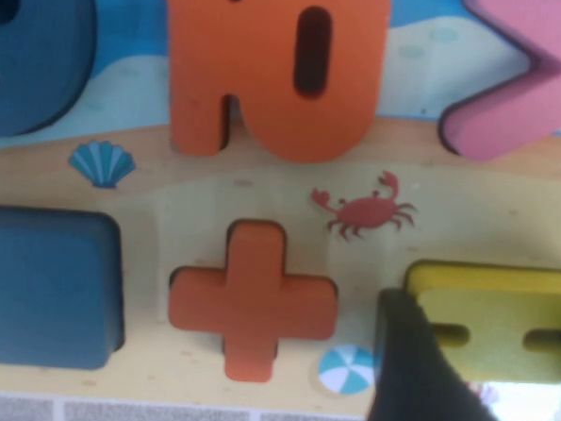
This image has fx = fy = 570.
Work out how far pixel (52, 344) is from the camera's viewpoint.
Roughly 12.0 cm
Say the depth of pixel (256, 22).
Roughly 9.6 cm
What distance is there between pixel (101, 77) and pixel (256, 22)?
Roughly 3.2 cm
What's the spatial distance between pixel (52, 344) and pixel (533, 90)?
Roughly 10.5 cm
I want to know how far pixel (533, 90) is from the camera.
Roughly 9.9 cm
Where along the depth axis is pixel (101, 77), counting from the camera?
Roughly 10.7 cm
